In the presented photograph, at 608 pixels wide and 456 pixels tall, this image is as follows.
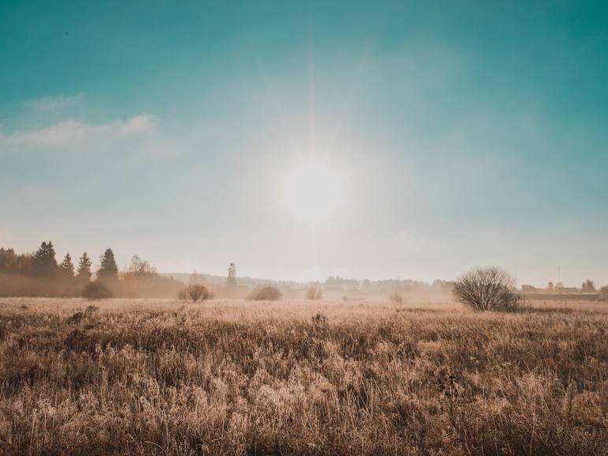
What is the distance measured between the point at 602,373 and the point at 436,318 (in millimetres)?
6779

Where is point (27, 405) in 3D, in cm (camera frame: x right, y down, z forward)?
(-380, 245, 384)

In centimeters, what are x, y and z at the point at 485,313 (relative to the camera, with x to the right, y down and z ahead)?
(1056, 504, 1637)

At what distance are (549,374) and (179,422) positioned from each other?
239 inches

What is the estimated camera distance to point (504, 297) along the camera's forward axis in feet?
68.1

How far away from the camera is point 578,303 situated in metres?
44.3

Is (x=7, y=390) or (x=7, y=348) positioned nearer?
(x=7, y=390)

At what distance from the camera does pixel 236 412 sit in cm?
360

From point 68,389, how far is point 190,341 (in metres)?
3.51

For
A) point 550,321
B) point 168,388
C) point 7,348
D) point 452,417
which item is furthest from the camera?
point 550,321

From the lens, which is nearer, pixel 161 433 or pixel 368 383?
pixel 161 433

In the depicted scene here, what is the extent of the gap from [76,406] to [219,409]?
1.94m

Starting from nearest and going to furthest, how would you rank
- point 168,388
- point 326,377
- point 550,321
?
point 168,388
point 326,377
point 550,321

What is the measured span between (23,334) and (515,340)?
1467 centimetres

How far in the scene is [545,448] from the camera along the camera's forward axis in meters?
2.84

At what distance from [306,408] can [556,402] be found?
3553 millimetres

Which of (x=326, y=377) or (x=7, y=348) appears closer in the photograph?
(x=326, y=377)

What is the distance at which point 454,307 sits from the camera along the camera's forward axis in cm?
2468

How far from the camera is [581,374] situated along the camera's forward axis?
18.1 ft

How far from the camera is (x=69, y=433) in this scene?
303cm

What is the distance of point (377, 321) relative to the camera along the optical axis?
1080 centimetres

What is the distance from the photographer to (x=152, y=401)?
3.86m

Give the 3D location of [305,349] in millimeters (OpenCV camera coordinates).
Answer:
(42, 3287, 7508)
